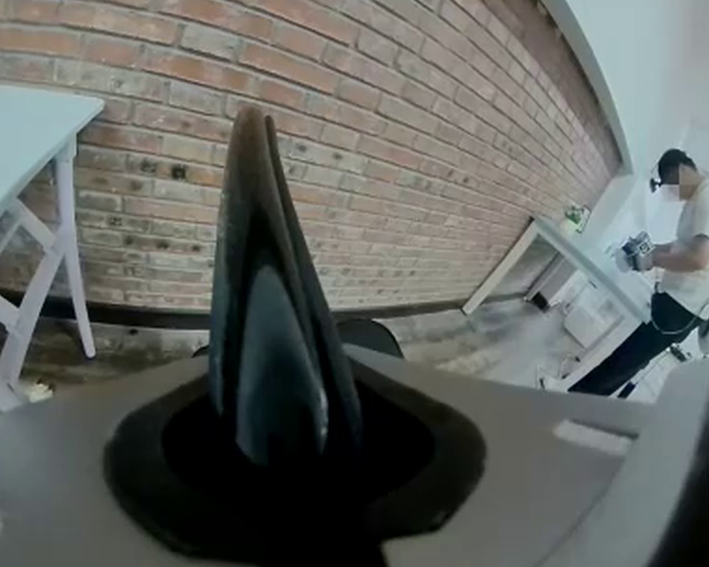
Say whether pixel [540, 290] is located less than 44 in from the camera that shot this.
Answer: no
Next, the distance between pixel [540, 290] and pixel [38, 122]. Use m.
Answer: approximately 3.185 m
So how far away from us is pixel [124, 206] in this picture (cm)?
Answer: approximately 50.4 cm
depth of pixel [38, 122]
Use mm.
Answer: approximately 195 mm
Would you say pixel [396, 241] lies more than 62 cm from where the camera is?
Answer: yes
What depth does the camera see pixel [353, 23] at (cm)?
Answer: approximately 43.9 cm
